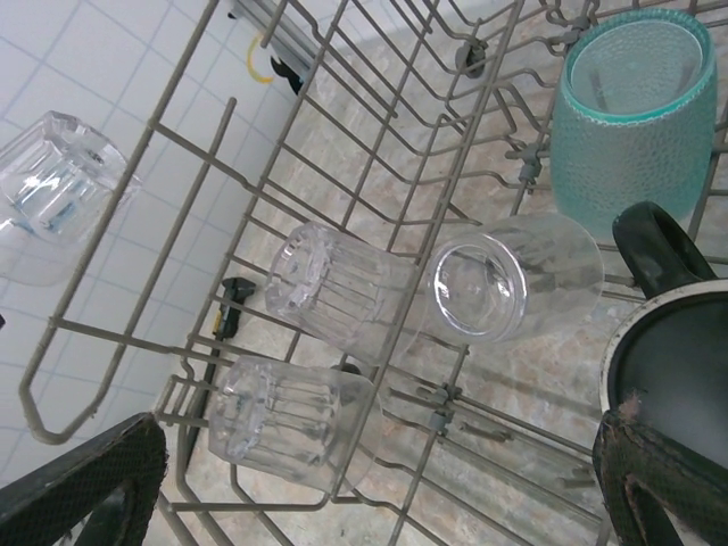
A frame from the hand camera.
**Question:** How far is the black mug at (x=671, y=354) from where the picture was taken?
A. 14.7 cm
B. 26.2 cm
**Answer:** A.

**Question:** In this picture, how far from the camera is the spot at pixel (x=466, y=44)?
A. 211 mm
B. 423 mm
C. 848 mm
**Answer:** B.

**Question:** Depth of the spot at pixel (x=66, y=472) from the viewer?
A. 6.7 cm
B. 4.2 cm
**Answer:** A.

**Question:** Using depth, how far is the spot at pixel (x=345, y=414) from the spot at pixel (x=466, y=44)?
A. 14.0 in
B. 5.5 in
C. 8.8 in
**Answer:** A.

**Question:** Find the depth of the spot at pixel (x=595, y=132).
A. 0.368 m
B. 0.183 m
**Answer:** B.

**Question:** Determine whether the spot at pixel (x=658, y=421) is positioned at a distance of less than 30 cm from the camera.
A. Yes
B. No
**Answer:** A.

